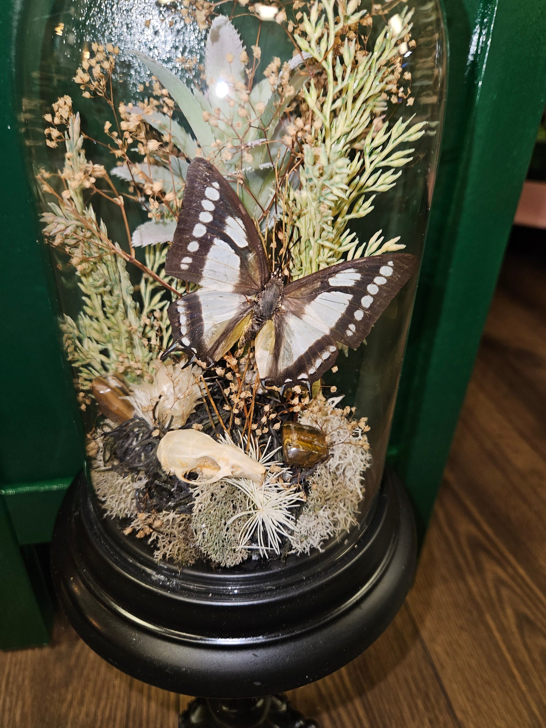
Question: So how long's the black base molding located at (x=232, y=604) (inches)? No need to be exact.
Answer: I'd guess 5 in.

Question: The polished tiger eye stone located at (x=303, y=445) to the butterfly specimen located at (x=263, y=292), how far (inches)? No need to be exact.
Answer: Estimated: 2 in.

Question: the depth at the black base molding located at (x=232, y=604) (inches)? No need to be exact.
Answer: That's 9 in.

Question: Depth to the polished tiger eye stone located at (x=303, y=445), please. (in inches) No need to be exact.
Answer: Looks like 10 in.

